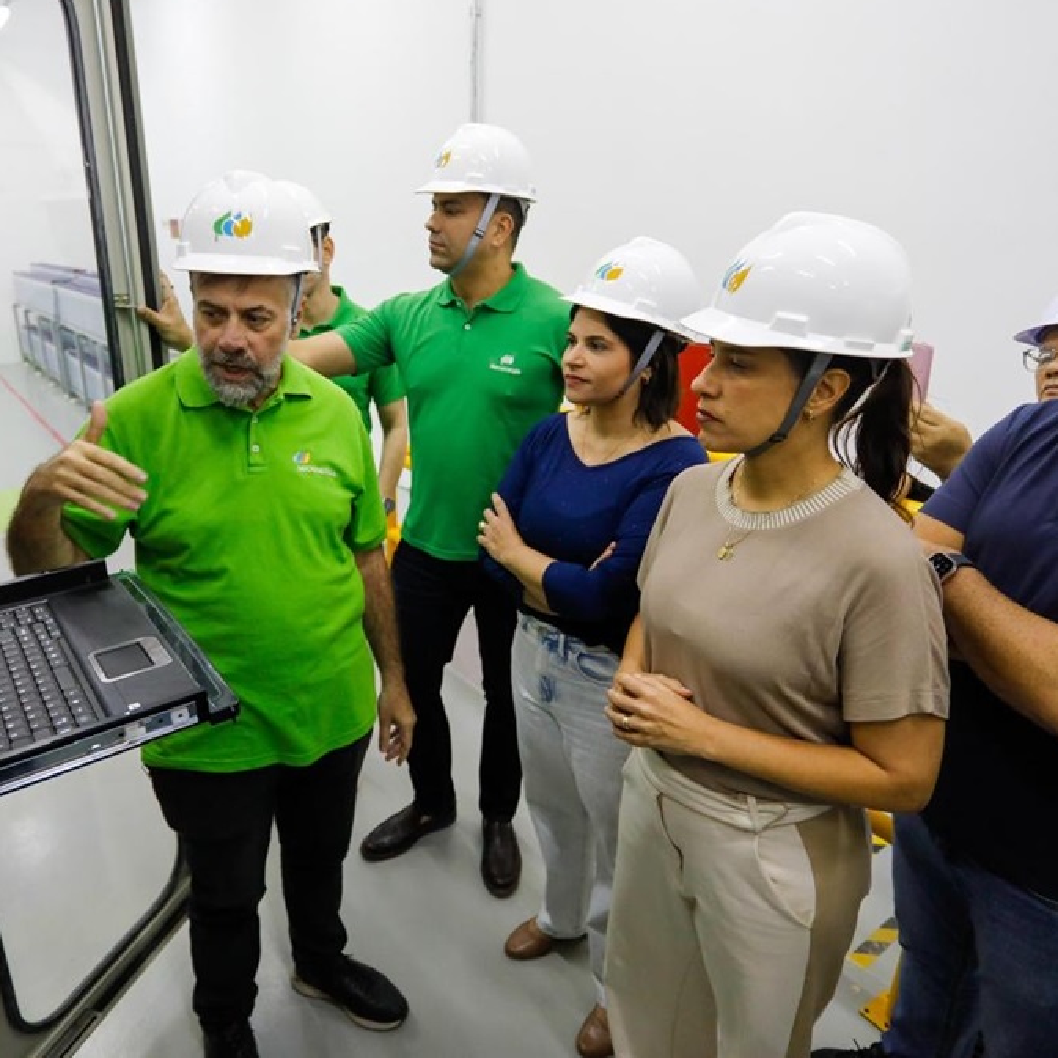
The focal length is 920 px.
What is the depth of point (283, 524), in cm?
166.3
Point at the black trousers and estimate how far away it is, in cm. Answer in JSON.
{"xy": [241, 866], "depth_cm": 180.4}
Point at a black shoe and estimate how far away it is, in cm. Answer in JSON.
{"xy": [357, 994], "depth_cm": 213.3}
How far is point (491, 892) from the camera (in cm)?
255.0
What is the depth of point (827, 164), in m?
2.554
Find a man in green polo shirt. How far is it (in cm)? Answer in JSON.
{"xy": [252, 601], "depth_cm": 165.0}
